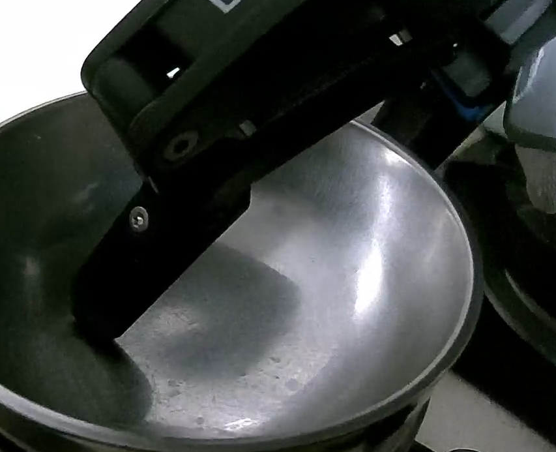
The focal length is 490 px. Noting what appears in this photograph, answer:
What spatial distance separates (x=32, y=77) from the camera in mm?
222

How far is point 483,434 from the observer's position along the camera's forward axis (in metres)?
0.18

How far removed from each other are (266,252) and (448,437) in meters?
0.11

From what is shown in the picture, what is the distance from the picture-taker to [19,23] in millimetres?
207

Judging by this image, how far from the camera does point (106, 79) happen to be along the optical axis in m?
0.08

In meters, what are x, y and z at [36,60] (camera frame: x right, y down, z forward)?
(-0.119, -0.090, 0.221)

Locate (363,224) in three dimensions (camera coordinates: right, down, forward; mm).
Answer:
(26, -1, 147)

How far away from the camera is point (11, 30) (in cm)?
20.5

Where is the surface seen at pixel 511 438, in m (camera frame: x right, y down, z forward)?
(0.102, 0.083, 0.174)

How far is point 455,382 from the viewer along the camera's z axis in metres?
0.20

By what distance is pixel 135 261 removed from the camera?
112 millimetres

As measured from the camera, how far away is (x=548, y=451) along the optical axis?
168 mm

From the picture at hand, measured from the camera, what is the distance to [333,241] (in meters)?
0.15

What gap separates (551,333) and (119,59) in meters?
0.23
